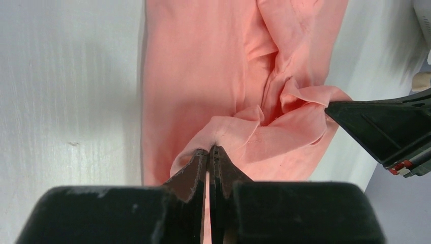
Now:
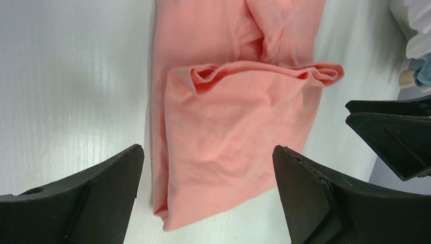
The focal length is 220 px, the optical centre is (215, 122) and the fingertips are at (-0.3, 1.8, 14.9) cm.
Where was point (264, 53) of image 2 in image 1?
[276, 69]
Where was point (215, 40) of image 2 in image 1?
[221, 59]
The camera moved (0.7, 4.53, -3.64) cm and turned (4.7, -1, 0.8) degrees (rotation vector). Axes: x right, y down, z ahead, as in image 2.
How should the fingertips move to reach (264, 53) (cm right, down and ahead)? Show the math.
In image 1: (276, 69)
Lens distortion: small
Without the rotation = (276, 69) rotated by (-4.7, 1, -0.8) degrees = (279, 87)
Disparity in y = 87 − 53 = 34 px
Pixels from centre = 87 − 122 = -35 px
Depth = (focal length × move down − pixels from centre × move ahead) ÷ disparity = (220 × 4.53 − (-35) × (-3.64)) ÷ 34 = (996.6 − 127.4) ÷ 34 = 869.2 ÷ 34 = 25.6 cm
Right of the camera = (x − centre x) × depth ÷ focal length = (264 − 215) × 25.6 ÷ 220 = 5.7 cm
Down from the camera = (y − centre y) × depth ÷ focal length = (53 − 122) × 25.6 ÷ 220 = -8.0 cm
From the fingertips = (right, down, depth) − fingertips = (5.7, -8.0, 25.6) − (-0.3, 1.8, 14.9) = (6.0, -9.8, 10.7) cm
Between the fingers? no
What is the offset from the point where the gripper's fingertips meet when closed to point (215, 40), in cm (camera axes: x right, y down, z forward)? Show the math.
In image 1: (221, 59)
Lens distortion: small
Without the rotation = (221, 59) rotated by (-4.7, 1, -0.8) degrees = (224, 78)
Disparity in y = 78 − 40 = 38 px
Pixels from centre = 78 − 122 = -44 px
Depth = (focal length × move down − pixels from centre × move ahead) ÷ disparity = (220 × 4.53 − (-44) × (-3.64)) ÷ 38 = (996.6 − 160.16) ÷ 38 = 836.44 ÷ 38 = 22.0 cm
Right of the camera = (x − centre x) × depth ÷ focal length = (215 − 215) × 22.0 ÷ 220 = 0.0 cm
Down from the camera = (y − centre y) × depth ÷ focal length = (40 − 122) × 22.0 ÷ 220 = -8.2 cm
From the fingertips = (right, down, depth) − fingertips = (0.0, -8.2, 22.0) − (-0.3, 1.8, 14.9) = (0.3, -10.0, 7.1) cm
Between the fingers? no
